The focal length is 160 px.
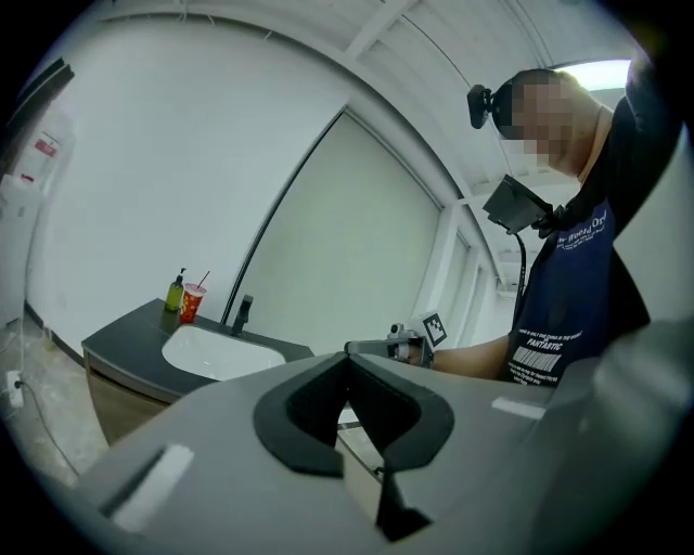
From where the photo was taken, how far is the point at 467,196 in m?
1.416

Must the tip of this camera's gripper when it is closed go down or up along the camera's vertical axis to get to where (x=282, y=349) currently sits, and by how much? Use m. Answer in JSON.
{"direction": "down", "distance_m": 0.308}

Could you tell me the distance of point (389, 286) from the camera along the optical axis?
1340 mm

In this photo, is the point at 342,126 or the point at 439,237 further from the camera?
the point at 439,237

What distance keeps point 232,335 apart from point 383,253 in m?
1.126

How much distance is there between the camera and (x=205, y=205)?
592mm

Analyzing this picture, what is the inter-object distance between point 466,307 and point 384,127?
2163mm

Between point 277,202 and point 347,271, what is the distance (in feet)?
2.109

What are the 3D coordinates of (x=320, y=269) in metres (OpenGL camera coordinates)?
(-0.156, 0.016, -1.063)

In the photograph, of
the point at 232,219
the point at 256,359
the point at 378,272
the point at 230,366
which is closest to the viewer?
the point at 230,366

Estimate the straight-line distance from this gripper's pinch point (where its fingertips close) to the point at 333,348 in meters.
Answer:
1.153

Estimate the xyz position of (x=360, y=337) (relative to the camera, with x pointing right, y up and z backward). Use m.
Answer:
(0.126, -0.519, -1.239)

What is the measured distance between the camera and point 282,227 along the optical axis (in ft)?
3.075

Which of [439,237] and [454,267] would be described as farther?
[454,267]

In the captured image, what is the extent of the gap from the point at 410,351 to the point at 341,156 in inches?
51.12

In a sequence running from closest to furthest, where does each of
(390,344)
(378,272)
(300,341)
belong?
(390,344), (300,341), (378,272)

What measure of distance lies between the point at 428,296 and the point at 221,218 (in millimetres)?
1612

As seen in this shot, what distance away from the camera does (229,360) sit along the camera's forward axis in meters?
0.485

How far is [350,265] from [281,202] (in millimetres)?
617

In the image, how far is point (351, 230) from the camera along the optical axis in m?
1.148

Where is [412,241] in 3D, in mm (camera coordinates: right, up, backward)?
(626, 282, -1437)

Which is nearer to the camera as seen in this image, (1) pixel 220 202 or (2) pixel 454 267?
(1) pixel 220 202

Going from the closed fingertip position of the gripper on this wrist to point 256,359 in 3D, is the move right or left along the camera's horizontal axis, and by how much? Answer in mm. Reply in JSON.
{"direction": "left", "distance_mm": 365}

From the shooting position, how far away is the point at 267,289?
0.921m

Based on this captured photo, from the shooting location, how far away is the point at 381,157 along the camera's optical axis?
123.5 cm

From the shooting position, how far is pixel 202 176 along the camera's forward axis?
1.845ft

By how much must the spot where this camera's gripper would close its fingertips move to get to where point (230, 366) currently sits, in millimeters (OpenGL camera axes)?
(-398, -273, -342)
